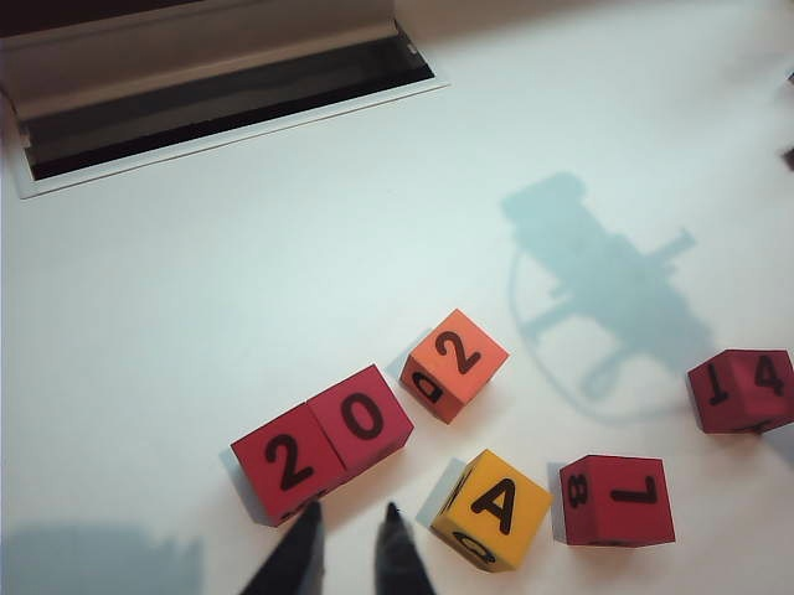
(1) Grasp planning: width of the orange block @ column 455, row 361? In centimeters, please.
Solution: 7.1 cm
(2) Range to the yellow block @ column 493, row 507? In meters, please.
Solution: 0.342 m
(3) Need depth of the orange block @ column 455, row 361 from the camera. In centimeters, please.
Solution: 38.2 cm
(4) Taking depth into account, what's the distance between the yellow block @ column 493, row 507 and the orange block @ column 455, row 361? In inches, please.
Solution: 3.7 in
